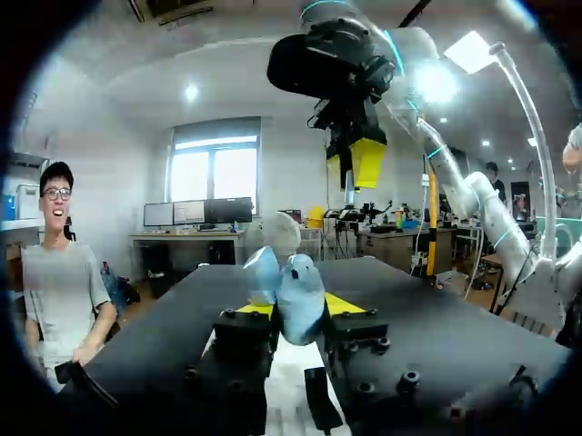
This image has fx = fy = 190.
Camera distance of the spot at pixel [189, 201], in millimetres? 2275 millimetres
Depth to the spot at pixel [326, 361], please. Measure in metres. 0.197 metres
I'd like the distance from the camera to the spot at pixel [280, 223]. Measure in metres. 1.351 metres
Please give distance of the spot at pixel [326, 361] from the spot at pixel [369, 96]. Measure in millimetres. 300 millimetres
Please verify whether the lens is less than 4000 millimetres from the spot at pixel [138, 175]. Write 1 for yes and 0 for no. 1
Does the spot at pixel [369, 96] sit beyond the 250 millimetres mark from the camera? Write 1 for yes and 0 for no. 0
